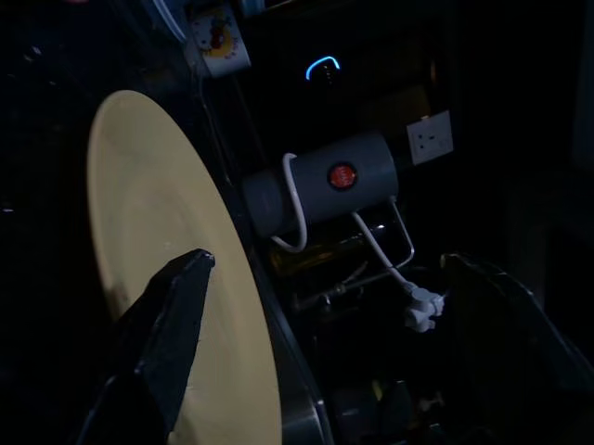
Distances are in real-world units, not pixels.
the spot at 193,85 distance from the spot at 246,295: 324 mm
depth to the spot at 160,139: 223 mm
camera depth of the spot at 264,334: 302 mm
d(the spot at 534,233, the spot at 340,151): 515 mm
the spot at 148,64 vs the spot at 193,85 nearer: the spot at 148,64
